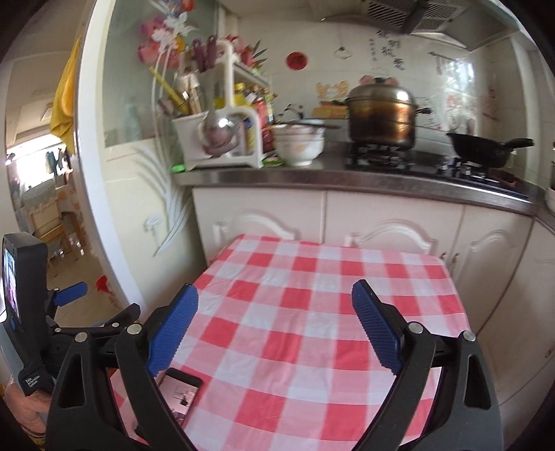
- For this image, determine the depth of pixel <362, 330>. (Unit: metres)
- 0.305 m
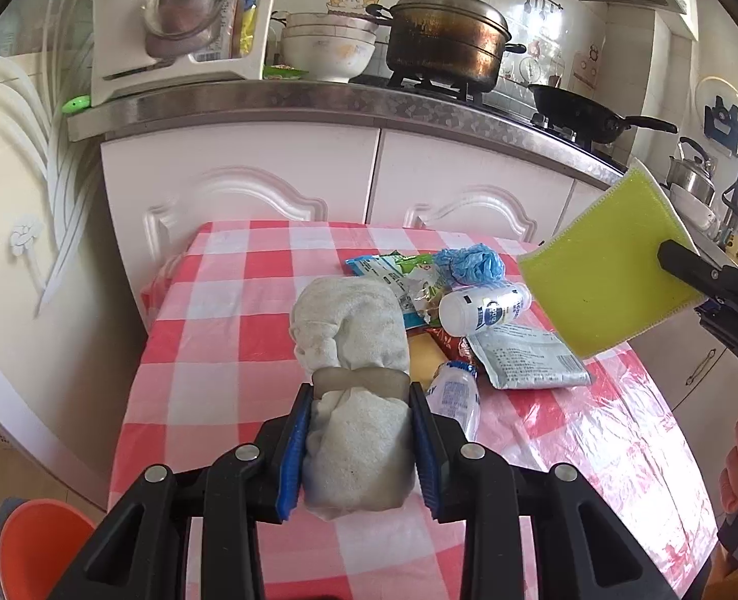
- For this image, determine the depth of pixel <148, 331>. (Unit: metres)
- 0.469 m
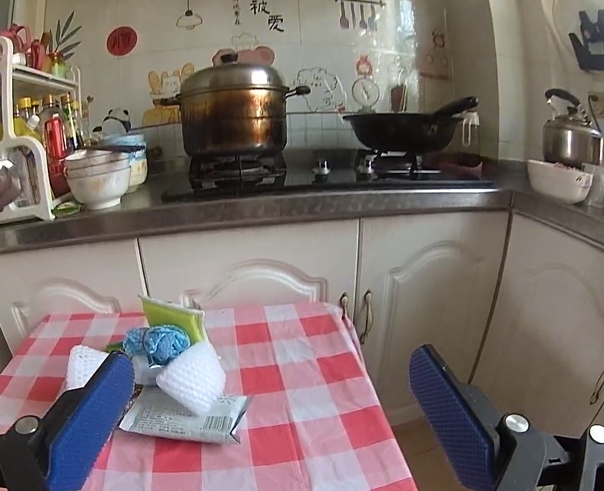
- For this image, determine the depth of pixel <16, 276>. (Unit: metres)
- 0.513 m
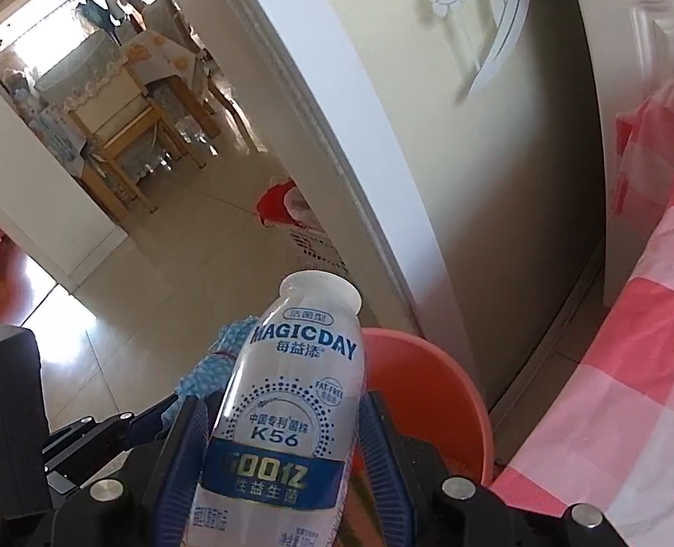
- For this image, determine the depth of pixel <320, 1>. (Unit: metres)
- 0.249 m
